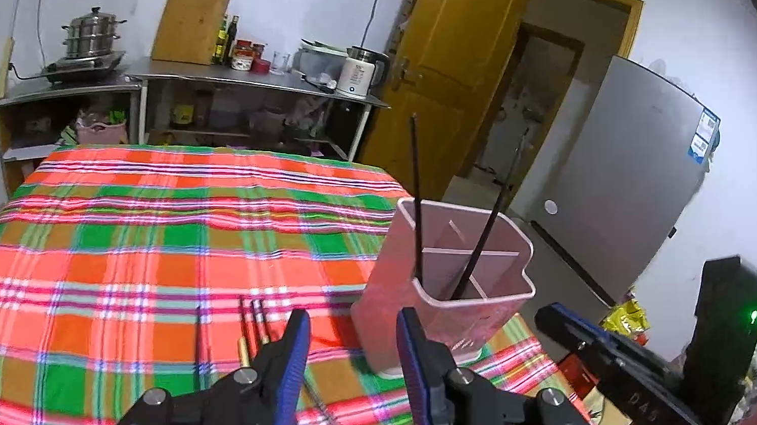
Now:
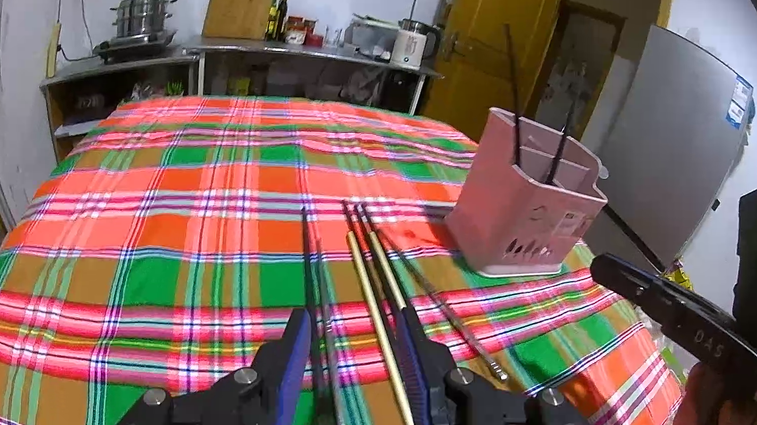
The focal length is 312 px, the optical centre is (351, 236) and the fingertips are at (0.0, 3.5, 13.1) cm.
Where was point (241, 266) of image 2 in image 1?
[137, 378]
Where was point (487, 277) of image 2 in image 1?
[388, 379]
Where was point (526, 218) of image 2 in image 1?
[428, 330]
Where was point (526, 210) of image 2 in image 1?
[430, 324]
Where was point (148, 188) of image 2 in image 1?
[59, 278]
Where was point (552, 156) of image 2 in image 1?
[469, 252]
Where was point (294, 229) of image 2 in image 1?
[187, 333]
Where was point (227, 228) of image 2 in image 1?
[125, 332]
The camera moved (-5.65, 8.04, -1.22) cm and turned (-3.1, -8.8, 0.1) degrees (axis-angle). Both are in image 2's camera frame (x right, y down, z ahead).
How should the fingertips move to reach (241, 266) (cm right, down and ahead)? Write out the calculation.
In image 1: (137, 378)
Lens distortion: too large to triangulate
Depth ≈ 23.1 cm
Right of the camera ≈ -8.5 cm
Down from the camera ≈ 2.3 cm
From the fingertips = (right, down, depth) − fingertips = (-8.5, 2.3, 23.1) − (0.0, 3.5, 13.1) = (-8.5, -1.2, 10.0) cm
Between the fingers? no
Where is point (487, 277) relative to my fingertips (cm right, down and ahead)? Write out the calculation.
In image 1: (388, 379)
Lens distortion: too large to triangulate
Depth ≈ 28.5 cm
Right of the camera ≈ 13.5 cm
Down from the camera ≈ 4.0 cm
From the fingertips = (right, down, depth) − fingertips = (13.5, 4.0, 28.5) − (0.0, 3.5, 13.1) = (13.5, 0.5, 15.4) cm
Between the fingers? no
